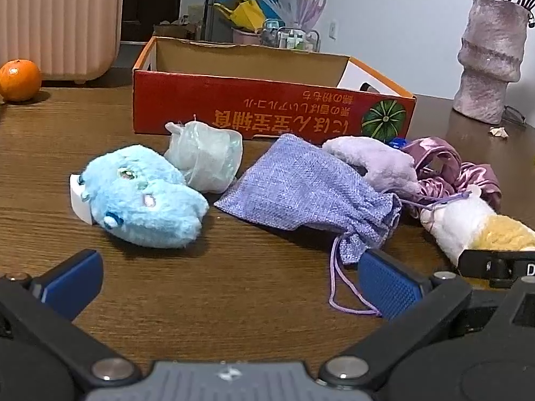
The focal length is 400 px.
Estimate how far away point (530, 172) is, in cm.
46.5
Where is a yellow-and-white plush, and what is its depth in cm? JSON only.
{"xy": [461, 224], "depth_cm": 24.9}
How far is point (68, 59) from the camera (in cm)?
53.1
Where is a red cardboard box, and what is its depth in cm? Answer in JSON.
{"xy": [255, 91], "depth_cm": 41.3}
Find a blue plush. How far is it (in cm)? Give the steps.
Position in the image: (140, 198)
Opposite edges: (93, 159), (192, 240)
Size in the image = sqrt((192 - 93)^2 + (240 - 159)^2) = 128 px
Physical size: about 8.4 cm
Distance from the camera = focal length * physical size / size in the image = 400 * 8.4 / 128 = 26.2 cm
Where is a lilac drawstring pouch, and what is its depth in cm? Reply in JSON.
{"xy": [297, 185], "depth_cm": 28.4}
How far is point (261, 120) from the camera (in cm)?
43.1
